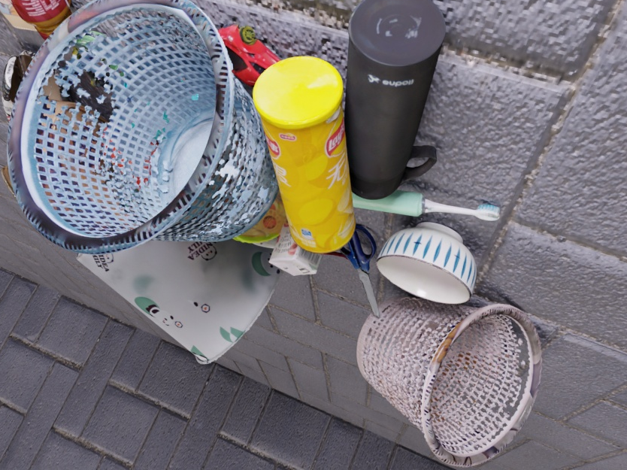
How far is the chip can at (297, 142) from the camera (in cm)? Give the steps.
Edge pixels: (296, 56), (313, 253)
True size across the line of sight ~ 17.9 cm
Size in pixels = sqrt((313 - 296)**2 + (253 - 56)**2) = 198 px
Focal length ~ 690 px
Depth = focal length * true size / size in pixels = 690 * 17.9 / 198 = 62.4 cm
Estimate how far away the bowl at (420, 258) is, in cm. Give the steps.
Edge pixels: (376, 263), (475, 263)
True size across the line of sight ~ 11.9 cm
Size in pixels = 475 - 376 = 99 px
Depth = focal length * true size / size in pixels = 690 * 11.9 / 99 = 82.9 cm
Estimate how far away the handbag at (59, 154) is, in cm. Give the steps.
Edge pixels: (61, 92), (61, 211)
True size across the line of sight ~ 16.0 cm
Size in pixels = 211 - 92 = 119 px
Depth = focal length * true size / size in pixels = 690 * 16.0 / 119 = 92.8 cm
